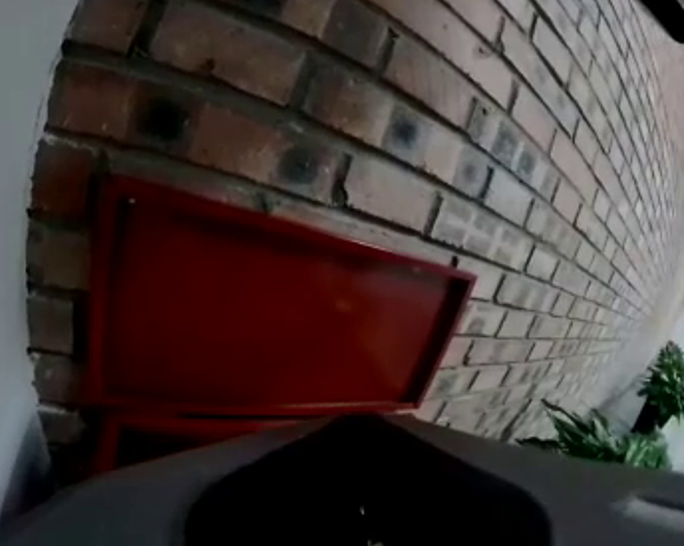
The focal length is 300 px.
1. depth check: pixel [627, 153] vs pixel [513, 213], which is farther
A. pixel [513, 213]
B. pixel [627, 153]
B
2. What's the extra depth of pixel [559, 276] beyond pixel [325, 265]?
A. 54.2 cm
B. 232.2 cm
C. 26.2 cm
D. 112.2 cm
C
3. Pixel [126, 143] or pixel [319, 298], farther from camera?
A. pixel [126, 143]
B. pixel [319, 298]
B
4. What's the as-the-crow-flies distance from pixel [591, 296] to pixel [325, 265]?
A. 82.0 cm
B. 22.6 cm
C. 43.1 cm
A
5. How far is pixel [126, 143] located from pixel [627, 153]?
A. 44.0 cm
B. 95.5 cm
C. 207.0 cm
D. 448.9 cm
B
6. What's the distance from my viewpoint to pixel [591, 296]?
A. 67.5 cm
B. 14.3 cm
C. 6.6 cm
D. 31.1 cm
A
